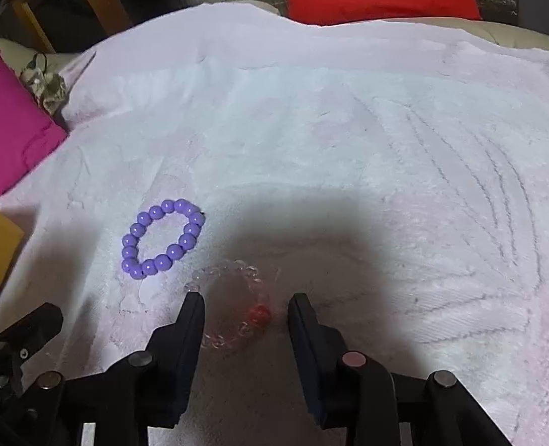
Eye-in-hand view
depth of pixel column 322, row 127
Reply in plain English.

Along the camera's viewing axis, pixel column 322, row 127 is 215 millimetres out.

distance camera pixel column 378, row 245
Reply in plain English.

From where the picture was taken, pixel column 378, row 245 is about 142 millimetres away.

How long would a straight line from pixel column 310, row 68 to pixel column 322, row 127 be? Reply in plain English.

The direct distance between pixel column 310, row 68 and pixel column 322, row 127 works out to 118 millimetres.

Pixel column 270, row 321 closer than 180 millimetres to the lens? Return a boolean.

True

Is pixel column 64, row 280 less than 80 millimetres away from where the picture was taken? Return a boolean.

False

